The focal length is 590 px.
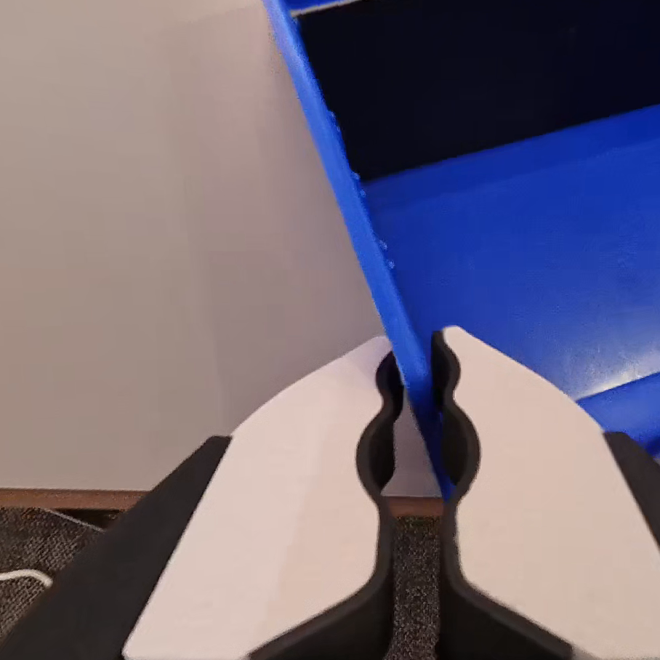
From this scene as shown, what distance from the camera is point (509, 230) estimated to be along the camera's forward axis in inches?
8.95

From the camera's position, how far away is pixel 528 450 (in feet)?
0.281

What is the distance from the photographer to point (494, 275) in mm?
219

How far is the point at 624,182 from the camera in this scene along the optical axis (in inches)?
9.05

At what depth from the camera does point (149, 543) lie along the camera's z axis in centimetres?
7.9

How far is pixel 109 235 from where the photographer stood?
0.260 meters

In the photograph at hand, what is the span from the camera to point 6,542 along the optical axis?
930 mm

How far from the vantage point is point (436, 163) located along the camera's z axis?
24.7cm
